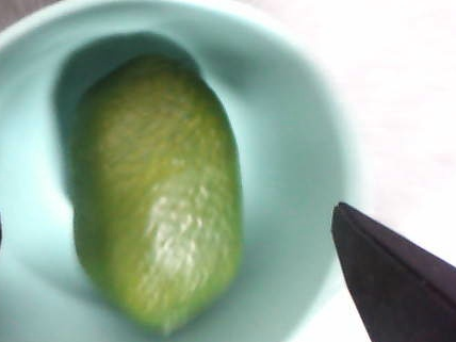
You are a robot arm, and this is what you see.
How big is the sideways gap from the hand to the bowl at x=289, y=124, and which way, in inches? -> right: 1.7
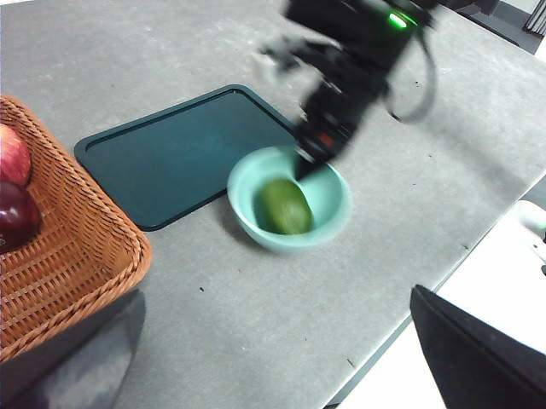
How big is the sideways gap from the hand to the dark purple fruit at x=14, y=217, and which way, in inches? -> left: 9.1
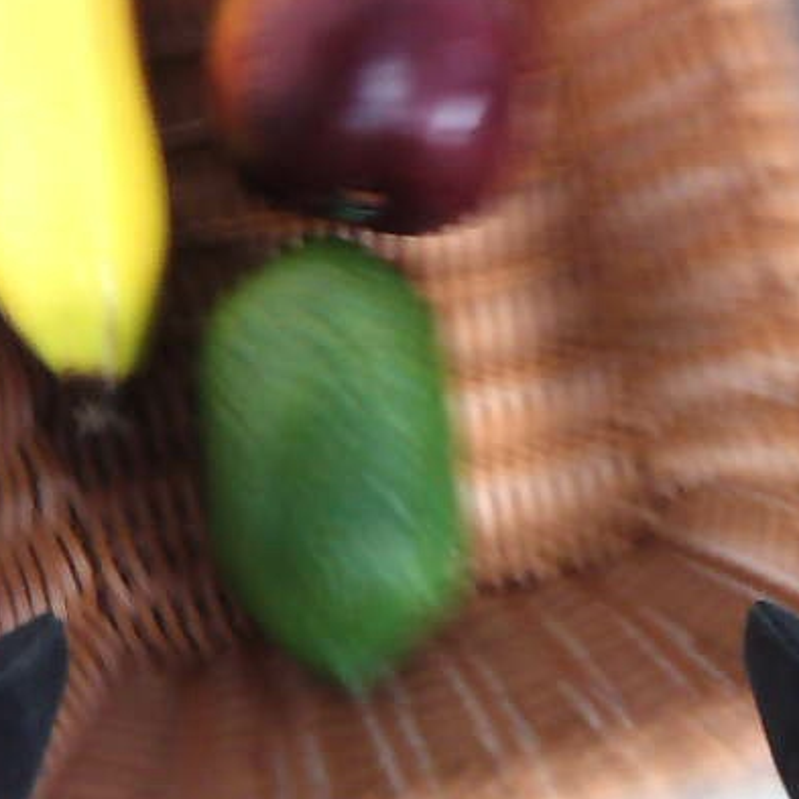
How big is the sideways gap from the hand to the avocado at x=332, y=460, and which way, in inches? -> left: 0.6
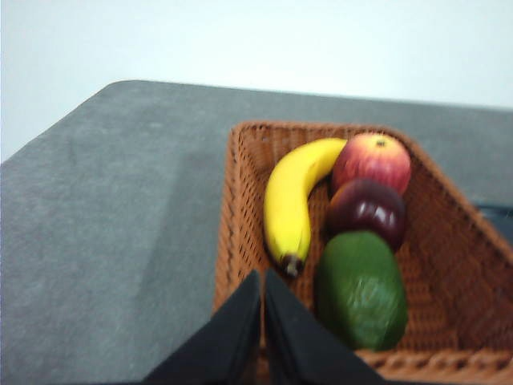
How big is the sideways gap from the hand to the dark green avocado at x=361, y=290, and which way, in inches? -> right: 2.2
